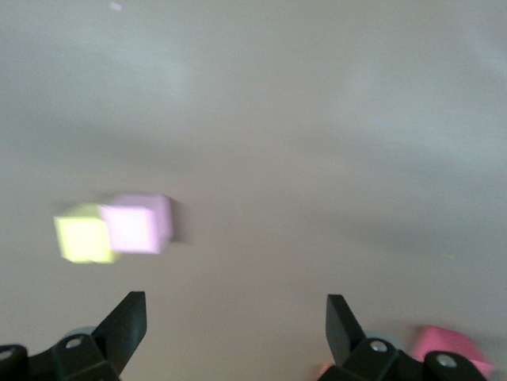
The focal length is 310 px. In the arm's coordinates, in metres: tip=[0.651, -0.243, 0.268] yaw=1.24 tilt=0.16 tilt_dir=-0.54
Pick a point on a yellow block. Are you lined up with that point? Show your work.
Yellow block: at (81, 239)
Spot straight below the gripper: (255, 189)
Error right in the image ≈ -0.222 m
Error up in the image ≈ -0.048 m
Image right, in the arm's axes = (cos(yaw), sin(yaw)) = (cos(1.24), sin(1.24)) = (0.325, 0.946)
Image up, in the arm's axes = (-sin(yaw), cos(yaw)) = (-0.946, 0.325)
Move = error right × image right + error up × image up = -0.222 × (0.325, 0.946) + (-0.048) × (-0.946, 0.325) = (-0.027, -0.226) m
Goal = tip + move = (0.651, -0.243) + (-0.027, -0.226) = (0.624, -0.469) m
Length of the move = √((-0.027)² + (-0.226)²) = 0.228 m
Lined up (within 0.02 m)? 0.228 ≥ 0.02, so no
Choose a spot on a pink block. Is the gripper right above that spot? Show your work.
Pink block: at (139, 225)
Spot straight below the gripper: (255, 189)
Error right in the image ≈ -0.144 m
Error up in the image ≈ -0.029 m
Image right, in the arm's axes = (cos(yaw), sin(yaw)) = (cos(1.24), sin(1.24)) = (0.325, 0.946)
Image up, in the arm's axes = (-sin(yaw), cos(yaw)) = (-0.946, 0.325)
Move = error right × image right + error up × image up = -0.144 × (0.325, 0.946) + (-0.029) × (-0.946, 0.325) = (-0.019, -0.146) m
Goal = tip + move = (0.651, -0.243) + (-0.019, -0.146) = (0.632, -0.389) m
Length of the move = √((-0.019)² + (-0.146)²) = 0.147 m
Lined up (within 0.02 m)? 0.147 ≥ 0.02, so no
